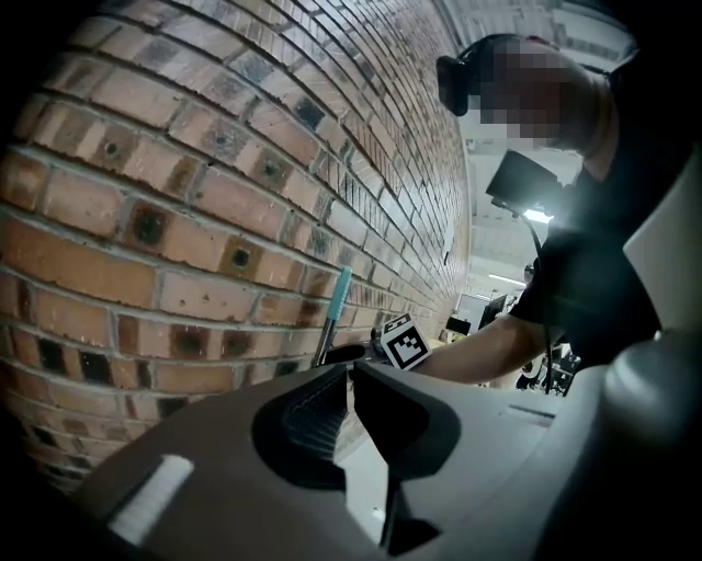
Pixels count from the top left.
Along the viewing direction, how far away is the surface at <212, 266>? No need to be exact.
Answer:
The surface at <212, 266> sits about 16 cm away.
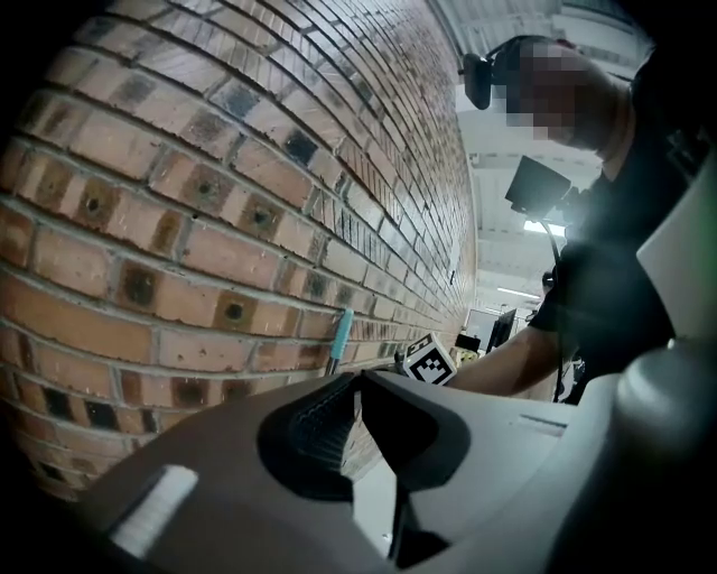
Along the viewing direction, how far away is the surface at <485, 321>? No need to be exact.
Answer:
The surface at <485, 321> sits about 321 cm away.
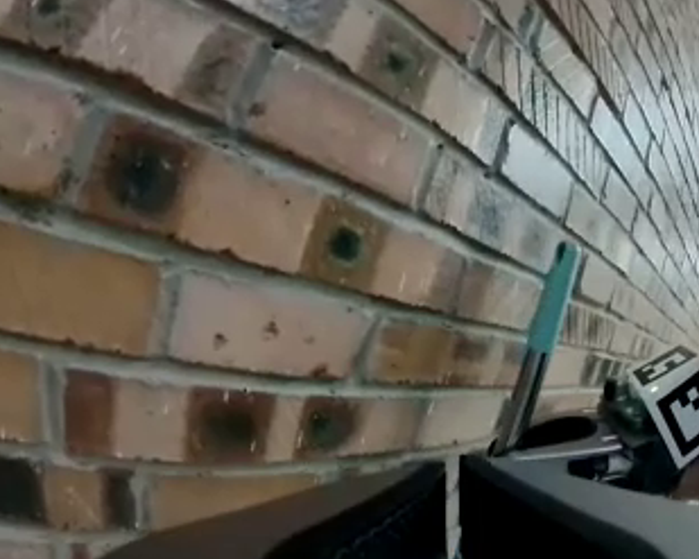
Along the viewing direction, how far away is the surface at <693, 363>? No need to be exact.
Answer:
The surface at <693, 363> sits about 16 cm away.
